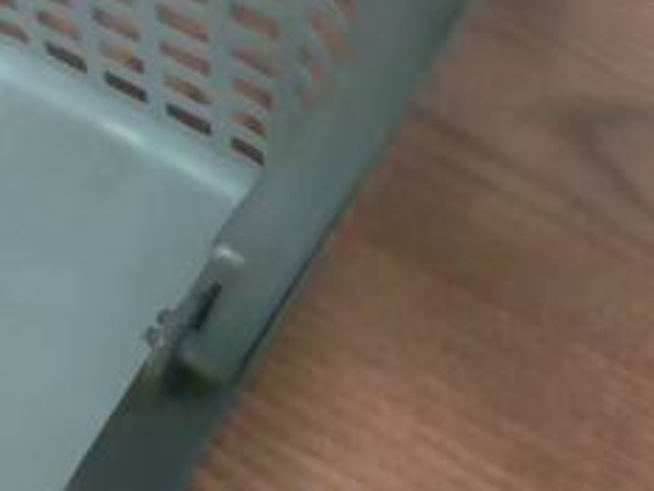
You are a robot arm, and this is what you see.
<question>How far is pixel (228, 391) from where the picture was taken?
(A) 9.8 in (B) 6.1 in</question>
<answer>B</answer>
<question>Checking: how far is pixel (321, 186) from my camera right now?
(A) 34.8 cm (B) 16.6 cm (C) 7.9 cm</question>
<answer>B</answer>
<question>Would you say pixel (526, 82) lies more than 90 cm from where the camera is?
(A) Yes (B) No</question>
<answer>B</answer>
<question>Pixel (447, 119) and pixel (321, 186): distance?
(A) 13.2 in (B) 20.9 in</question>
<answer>A</answer>
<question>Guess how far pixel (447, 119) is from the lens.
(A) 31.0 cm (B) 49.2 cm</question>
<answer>B</answer>
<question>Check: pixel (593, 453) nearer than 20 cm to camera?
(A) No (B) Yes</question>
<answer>A</answer>
